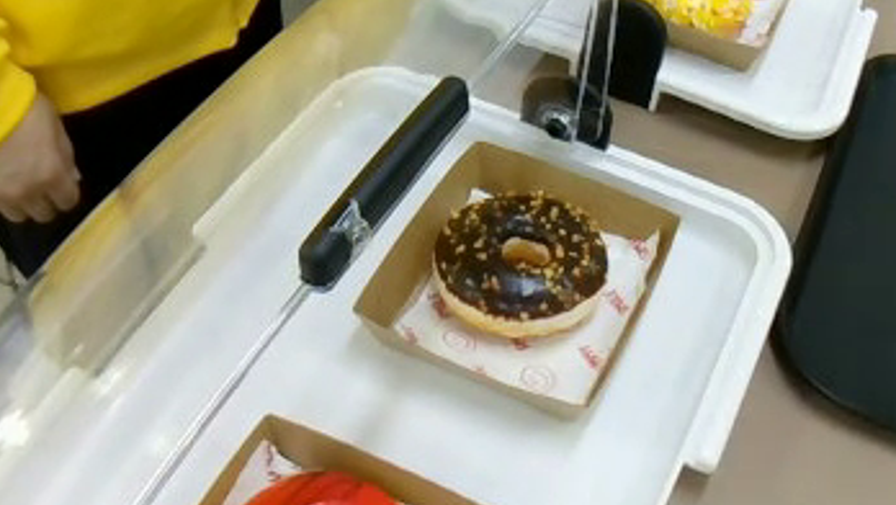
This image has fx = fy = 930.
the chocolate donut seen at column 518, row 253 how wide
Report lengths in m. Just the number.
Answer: 0.091
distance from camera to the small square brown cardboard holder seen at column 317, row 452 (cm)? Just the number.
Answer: 41.6
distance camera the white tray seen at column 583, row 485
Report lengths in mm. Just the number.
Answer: 446
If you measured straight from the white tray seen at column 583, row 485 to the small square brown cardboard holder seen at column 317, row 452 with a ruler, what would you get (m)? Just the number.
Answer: 0.128
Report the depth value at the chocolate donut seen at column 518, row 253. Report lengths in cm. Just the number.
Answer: 49.9
